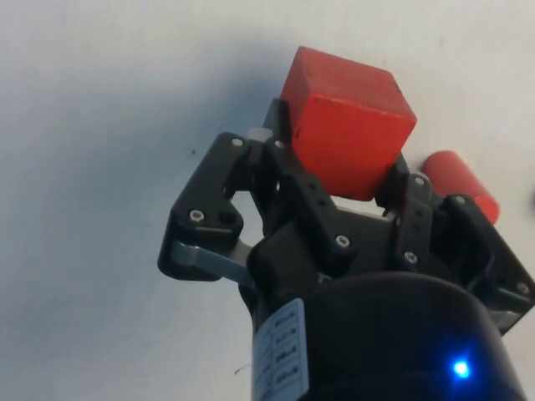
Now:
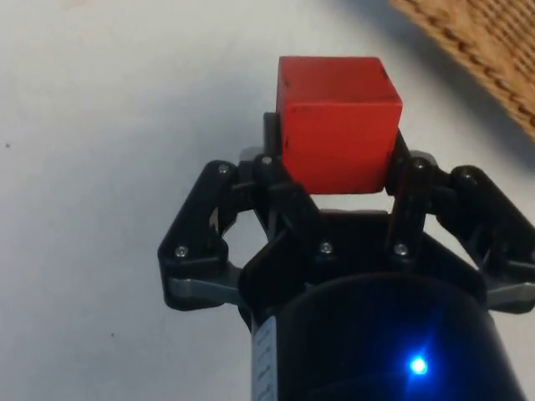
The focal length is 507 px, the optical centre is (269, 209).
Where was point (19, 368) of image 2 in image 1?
[52, 165]
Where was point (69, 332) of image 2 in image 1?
[141, 134]
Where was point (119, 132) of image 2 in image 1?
out of view
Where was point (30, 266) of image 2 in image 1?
[128, 16]
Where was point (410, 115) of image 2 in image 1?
out of view
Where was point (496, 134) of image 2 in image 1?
out of view
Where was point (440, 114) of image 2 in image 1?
out of view
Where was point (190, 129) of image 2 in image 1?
out of view
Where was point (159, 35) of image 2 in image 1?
out of view
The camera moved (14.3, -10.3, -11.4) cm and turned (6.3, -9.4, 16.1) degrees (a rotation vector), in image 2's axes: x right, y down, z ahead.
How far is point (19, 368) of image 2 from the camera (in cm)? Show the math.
Match in image 1: (52, 165)
Lens distortion: small
With the camera's turn undone = (52, 165) rotated by (-6.3, 9.4, -16.1) degrees = (148, 269)
Shift in x = 148 − 19 = 129 px
Pixels from centre = 148 − 269 = -121 px
Depth = (focal length × move right − pixels from centre × move ahead) / shift = (507 × 14.3 − (-121) × (-11.4)) / 129 = (7250.1 − 1379.4) / 129 = 5870.7 / 129 = 45.5 cm
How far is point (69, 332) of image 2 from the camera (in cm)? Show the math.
Match in image 1: (141, 134)
Lens distortion: small
With the camera's turn undone = (141, 134) rotated by (-6.3, 9.4, -16.1) degrees = (219, 217)
Shift in x = 219 − 69 = 150 px
Pixels from centre = 219 − 269 = -50 px
Depth = (focal length × move right − pixels from centre × move ahead) / shift = (507 × 14.3 − (-50) × (-11.4)) / 150 = (7250.1 − 570) / 150 = 6680.1 / 150 = 44.5 cm
